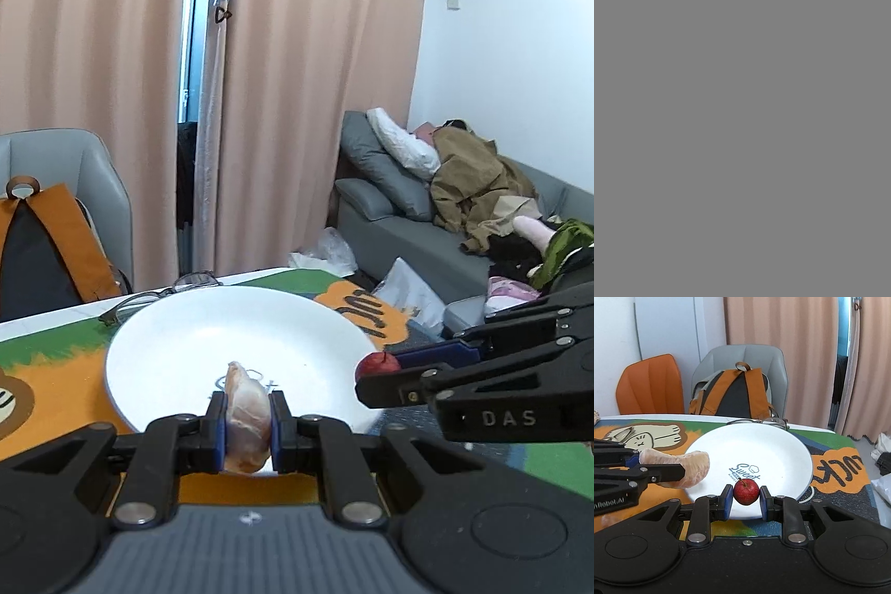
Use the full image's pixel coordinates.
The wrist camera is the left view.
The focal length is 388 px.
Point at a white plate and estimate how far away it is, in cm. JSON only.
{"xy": [202, 341], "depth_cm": 32.8}
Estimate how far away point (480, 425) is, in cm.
11.0
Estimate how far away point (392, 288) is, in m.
1.60
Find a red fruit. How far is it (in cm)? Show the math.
Pixel: (376, 364)
Edges: (355, 368), (397, 359)
Apparent size = sqrt((397 - 355)^2 + (368 - 359)^2) = 43 px
True size ≈ 2.2 cm
Distance = focal length * true size / apparent size = 388 * 2.2 / 43 = 19.9 cm
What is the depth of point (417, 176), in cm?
181.9
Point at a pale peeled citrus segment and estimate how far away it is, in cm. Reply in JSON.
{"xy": [248, 424], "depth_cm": 13.2}
